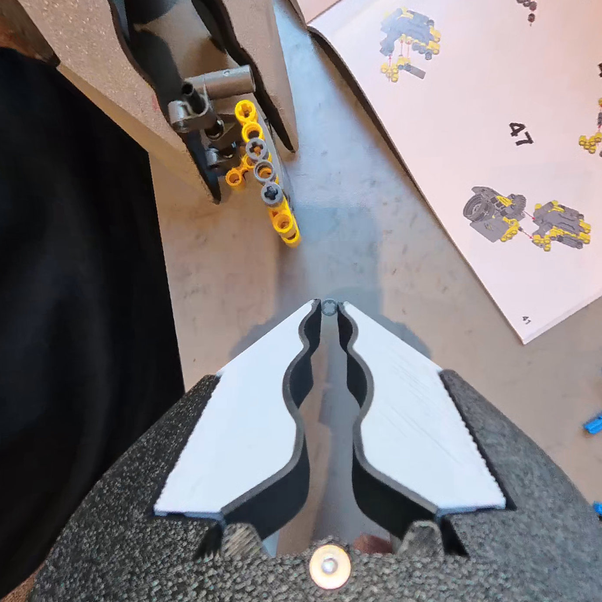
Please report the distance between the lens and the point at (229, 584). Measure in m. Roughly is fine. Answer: 0.05 m.
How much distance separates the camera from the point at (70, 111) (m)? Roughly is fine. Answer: 0.21 m.
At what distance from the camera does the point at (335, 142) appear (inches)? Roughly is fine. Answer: 7 in.
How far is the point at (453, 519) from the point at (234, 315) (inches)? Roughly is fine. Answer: 5 in.
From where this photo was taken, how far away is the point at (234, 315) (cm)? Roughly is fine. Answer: 17 cm.
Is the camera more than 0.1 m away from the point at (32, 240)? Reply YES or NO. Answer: YES.
